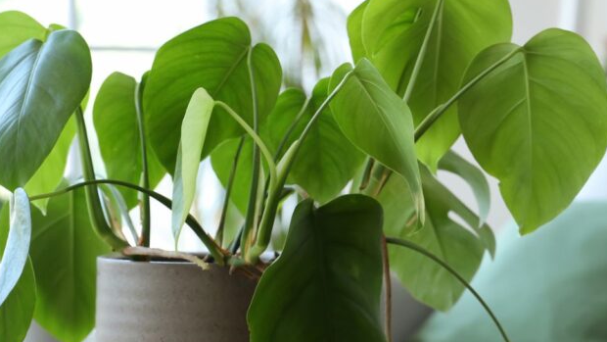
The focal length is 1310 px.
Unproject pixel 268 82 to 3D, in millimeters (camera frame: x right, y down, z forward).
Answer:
(-28, -72, 1069)

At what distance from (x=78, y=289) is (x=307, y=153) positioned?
27cm

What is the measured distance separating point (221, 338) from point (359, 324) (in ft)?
0.58

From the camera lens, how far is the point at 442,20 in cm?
108

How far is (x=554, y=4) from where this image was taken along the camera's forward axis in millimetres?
3985

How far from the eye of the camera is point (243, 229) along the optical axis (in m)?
1.02

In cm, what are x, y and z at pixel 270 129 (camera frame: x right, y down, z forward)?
(-3, -4, 114)

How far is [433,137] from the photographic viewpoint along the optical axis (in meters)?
1.08

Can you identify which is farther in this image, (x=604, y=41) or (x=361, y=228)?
(x=604, y=41)

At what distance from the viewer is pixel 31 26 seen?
1.10 meters

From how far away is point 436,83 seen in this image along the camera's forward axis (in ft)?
3.54

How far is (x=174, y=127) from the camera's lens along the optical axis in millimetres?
1070

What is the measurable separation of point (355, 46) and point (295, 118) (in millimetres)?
84

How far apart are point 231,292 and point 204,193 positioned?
259 cm

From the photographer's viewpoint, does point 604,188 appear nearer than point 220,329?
No

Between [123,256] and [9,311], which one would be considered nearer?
[9,311]

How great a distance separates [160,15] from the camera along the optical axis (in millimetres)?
3549

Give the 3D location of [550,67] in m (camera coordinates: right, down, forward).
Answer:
(0.19, -0.08, 0.99)

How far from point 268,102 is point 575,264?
3.30ft

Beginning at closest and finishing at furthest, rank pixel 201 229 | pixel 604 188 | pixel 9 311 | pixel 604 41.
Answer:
1. pixel 9 311
2. pixel 201 229
3. pixel 604 188
4. pixel 604 41

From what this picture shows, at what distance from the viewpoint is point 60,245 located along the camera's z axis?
117 cm

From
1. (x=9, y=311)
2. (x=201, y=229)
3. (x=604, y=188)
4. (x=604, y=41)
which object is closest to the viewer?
(x=9, y=311)

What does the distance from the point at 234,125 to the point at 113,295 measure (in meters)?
0.17
